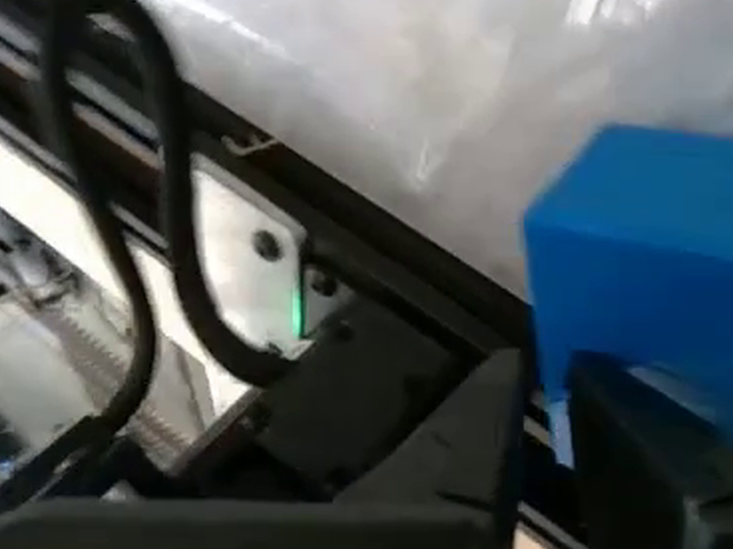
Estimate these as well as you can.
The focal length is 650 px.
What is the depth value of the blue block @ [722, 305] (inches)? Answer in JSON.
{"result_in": 3.1}
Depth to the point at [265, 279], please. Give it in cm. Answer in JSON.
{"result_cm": 18.4}
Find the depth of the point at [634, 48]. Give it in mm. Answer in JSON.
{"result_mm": 103}
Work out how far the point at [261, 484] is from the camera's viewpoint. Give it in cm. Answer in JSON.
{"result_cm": 13.7}
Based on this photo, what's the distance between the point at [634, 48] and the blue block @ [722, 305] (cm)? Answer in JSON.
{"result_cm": 4.8}
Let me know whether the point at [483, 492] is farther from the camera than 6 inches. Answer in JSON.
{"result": false}
